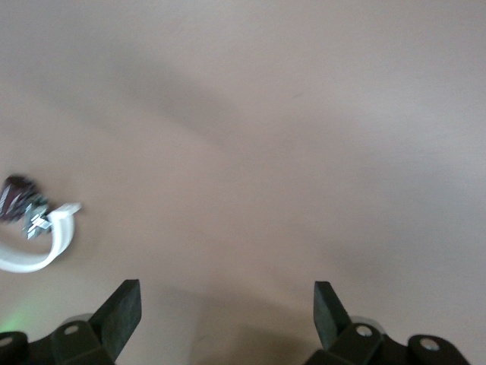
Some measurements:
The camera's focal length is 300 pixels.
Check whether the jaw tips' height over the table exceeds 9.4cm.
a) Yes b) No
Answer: a
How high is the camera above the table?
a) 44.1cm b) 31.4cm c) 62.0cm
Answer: b
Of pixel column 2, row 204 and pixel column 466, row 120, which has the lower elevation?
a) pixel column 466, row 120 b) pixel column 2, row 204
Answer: a
